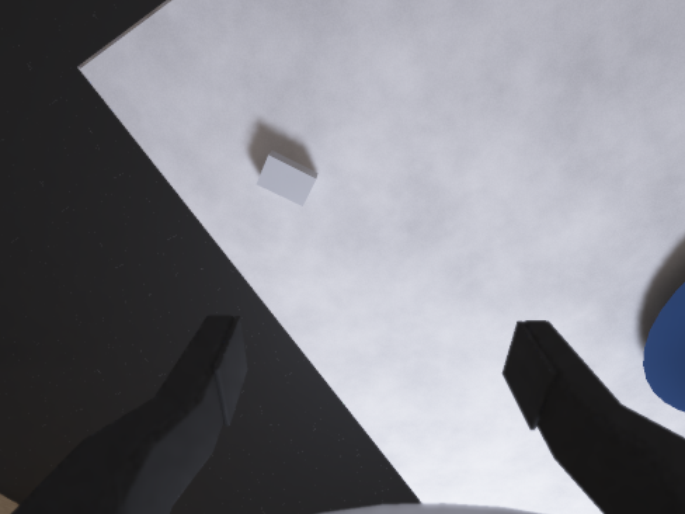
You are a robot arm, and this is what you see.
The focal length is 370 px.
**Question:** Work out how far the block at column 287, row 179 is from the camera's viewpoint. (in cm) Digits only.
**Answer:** 22.9

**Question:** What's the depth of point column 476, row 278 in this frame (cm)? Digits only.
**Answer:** 27.7

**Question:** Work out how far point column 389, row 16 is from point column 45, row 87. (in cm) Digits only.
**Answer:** 100.7

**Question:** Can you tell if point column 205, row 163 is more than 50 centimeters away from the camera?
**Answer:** No.

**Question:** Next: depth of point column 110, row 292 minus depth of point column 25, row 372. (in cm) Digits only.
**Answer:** -18.5

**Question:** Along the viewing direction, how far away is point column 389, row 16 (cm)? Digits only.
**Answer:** 19.5

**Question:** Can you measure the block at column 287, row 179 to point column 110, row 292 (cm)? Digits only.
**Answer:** 115.6

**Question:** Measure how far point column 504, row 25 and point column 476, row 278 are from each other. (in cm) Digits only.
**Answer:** 16.2

